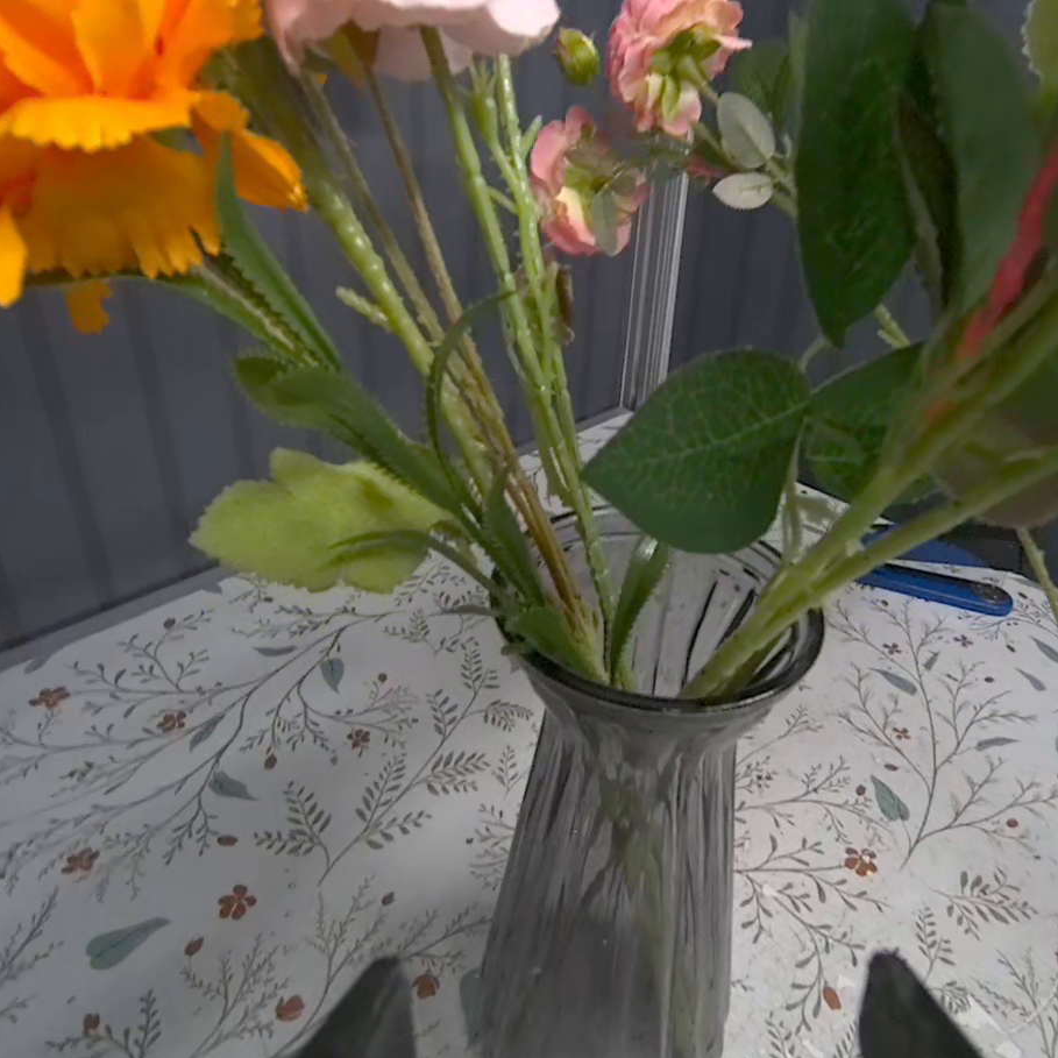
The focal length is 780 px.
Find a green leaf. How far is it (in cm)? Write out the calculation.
Location: (696, 469)
Endpoints: (644, 531), (797, 368)
Size in pixels = √((797 - 644)² + (531 - 368)²) = 224 px
Real size ≈ 3.6 cm
Distance from the camera = focal length · real size / size in pixels = 780 · 3.6 / 224 = 12.5 cm
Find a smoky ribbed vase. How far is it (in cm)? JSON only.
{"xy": [611, 920], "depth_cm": 25.8}
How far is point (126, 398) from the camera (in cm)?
51.7
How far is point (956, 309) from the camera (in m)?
0.109
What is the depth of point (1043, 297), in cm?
10.2
